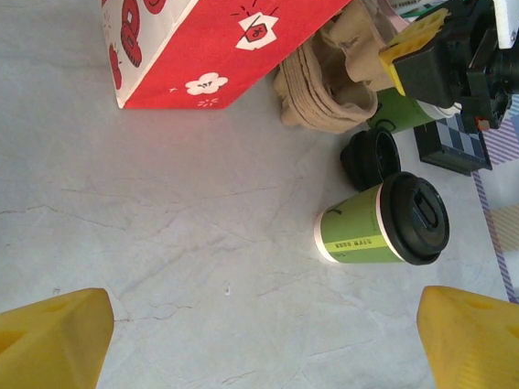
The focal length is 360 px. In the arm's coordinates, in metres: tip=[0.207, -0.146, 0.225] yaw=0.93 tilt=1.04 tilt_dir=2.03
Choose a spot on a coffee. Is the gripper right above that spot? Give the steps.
Coffee: pixel (385, 221)
Where the gripper would land: (75, 323)
Error right in the image ≈ 0.213 m
Error up in the image ≈ 0.083 m
Image right, in the arm's axes = (cos(yaw), sin(yaw)) = (cos(0.93), sin(0.93)) = (0.598, 0.802)
Image up, in the arm's axes = (-sin(yaw), cos(yaw)) = (-0.802, 0.598)
Move = error right × image right + error up × image up = 0.213 × (0.598, 0.802) + 0.083 × (-0.802, 0.598) = (0.061, 0.220) m
Target = tip + move = (0.207, -0.146) + (0.061, 0.220) = (0.268, 0.074) m
Distance to move = √(0.061² + 0.220²) = 0.228 m
Lined up (within 0.02 m)? 0.228 ≥ 0.02, so no
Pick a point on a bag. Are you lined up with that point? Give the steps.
Bag: pixel (183, 13)
Where the gripper would land: (75, 323)
Error right in the image ≈ -0.002 m
Error up in the image ≈ 0.170 m
Image right, in the arm's axes = (cos(yaw), sin(yaw)) = (cos(0.93), sin(0.93)) = (0.598, 0.802)
Image up, in the arm's axes = (-sin(yaw), cos(yaw)) = (-0.802, 0.598)
Move = error right × image right + error up × image up = -0.002 × (0.598, 0.802) + 0.170 × (-0.802, 0.598) = (-0.138, 0.100) m
Target = tip + move = (0.207, -0.146) + (-0.138, 0.100) = (0.069, -0.046) m
Distance to move = √((-0.138)² + 0.100²) = 0.170 m
Lined up (within 0.02 m)? 0.170 ≥ 0.02, so no
